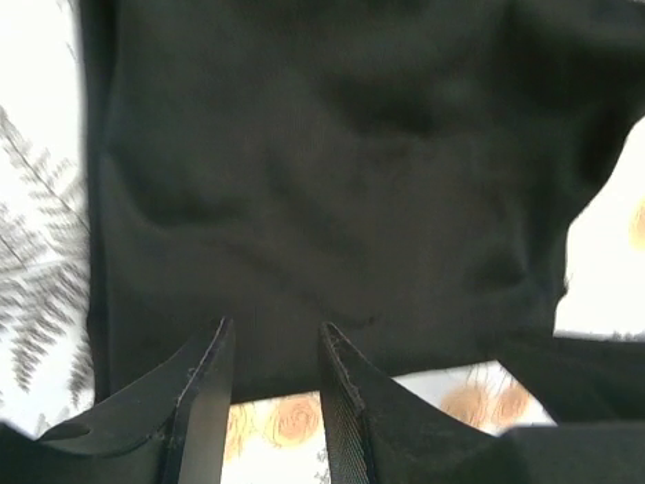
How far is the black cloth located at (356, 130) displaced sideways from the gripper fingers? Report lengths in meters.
Maybe 0.030 meters to the right.
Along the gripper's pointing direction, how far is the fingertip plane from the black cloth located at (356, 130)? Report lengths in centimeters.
Around 8.0 centimeters forward.
